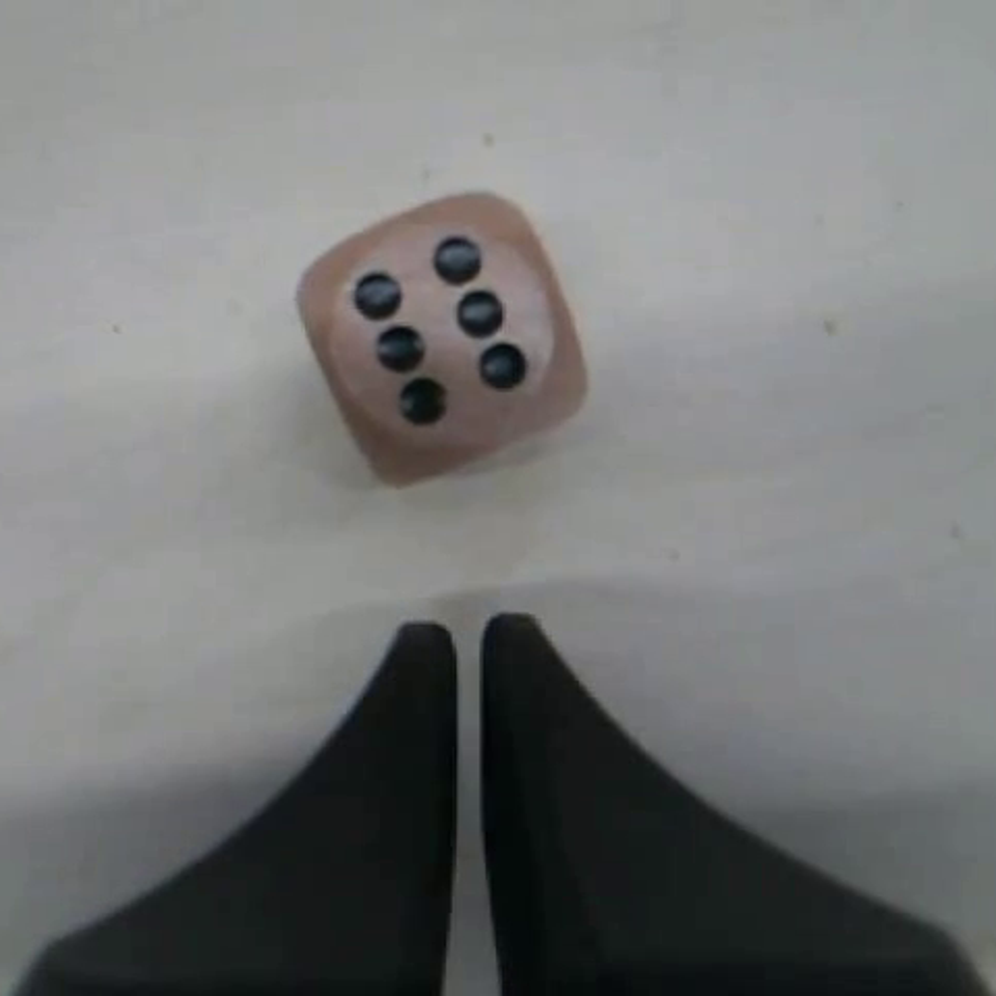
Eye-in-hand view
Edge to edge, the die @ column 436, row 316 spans 2.9 cm.
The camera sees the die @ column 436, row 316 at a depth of 11.7 cm.
